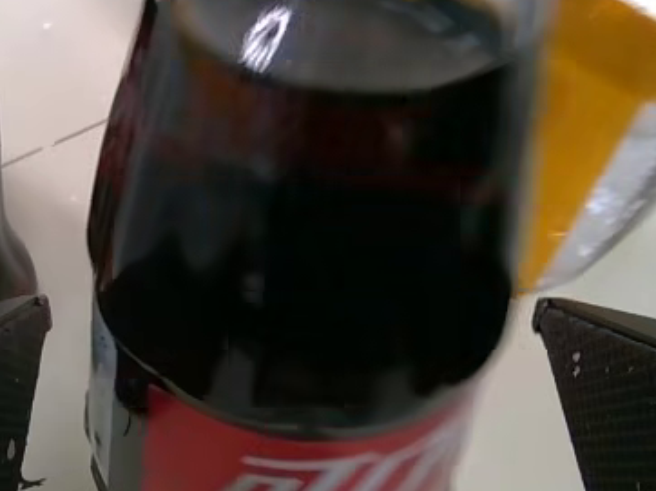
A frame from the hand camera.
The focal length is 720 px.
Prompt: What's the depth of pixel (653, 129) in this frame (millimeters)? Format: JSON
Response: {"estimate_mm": 181}

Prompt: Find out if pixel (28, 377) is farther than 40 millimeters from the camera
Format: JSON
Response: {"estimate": true}

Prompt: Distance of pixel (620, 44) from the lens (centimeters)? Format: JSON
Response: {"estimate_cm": 16.5}

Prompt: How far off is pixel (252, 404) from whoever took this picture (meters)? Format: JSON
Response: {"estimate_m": 0.073}

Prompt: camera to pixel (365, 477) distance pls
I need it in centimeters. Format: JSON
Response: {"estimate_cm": 8.0}

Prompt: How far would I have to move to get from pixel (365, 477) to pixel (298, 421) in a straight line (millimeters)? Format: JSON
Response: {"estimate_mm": 13}

